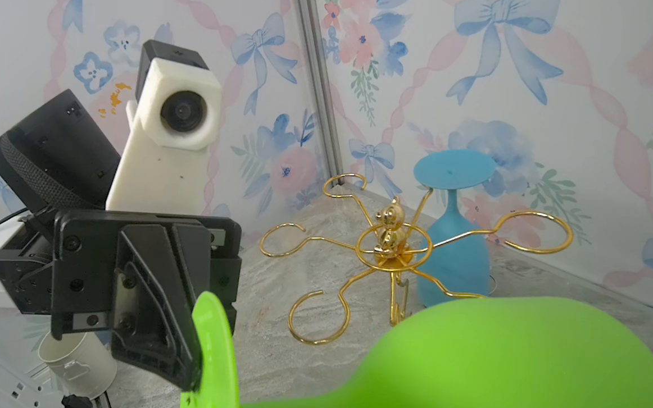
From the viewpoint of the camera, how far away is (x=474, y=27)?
658 mm

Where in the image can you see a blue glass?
(451, 252)

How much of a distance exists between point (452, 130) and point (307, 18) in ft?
1.286

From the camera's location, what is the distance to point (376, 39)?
79.5 centimetres

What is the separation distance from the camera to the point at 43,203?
8.33 inches

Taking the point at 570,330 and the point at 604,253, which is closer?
the point at 570,330

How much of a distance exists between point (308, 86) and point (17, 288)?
80.7cm

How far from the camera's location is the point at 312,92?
3.153 feet

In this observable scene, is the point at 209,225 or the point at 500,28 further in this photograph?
the point at 500,28

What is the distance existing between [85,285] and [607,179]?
2.225ft

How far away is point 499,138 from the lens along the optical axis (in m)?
0.709

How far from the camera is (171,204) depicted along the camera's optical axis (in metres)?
0.196

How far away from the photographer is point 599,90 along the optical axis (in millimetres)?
582

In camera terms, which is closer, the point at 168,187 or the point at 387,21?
the point at 168,187

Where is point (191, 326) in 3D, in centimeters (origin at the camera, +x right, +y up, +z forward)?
(-5.0, -4.2, 12.9)

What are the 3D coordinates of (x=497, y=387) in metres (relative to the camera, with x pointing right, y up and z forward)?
(0.053, -0.056, 0.132)

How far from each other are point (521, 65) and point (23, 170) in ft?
2.141

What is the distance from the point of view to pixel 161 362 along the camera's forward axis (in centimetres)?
14.0
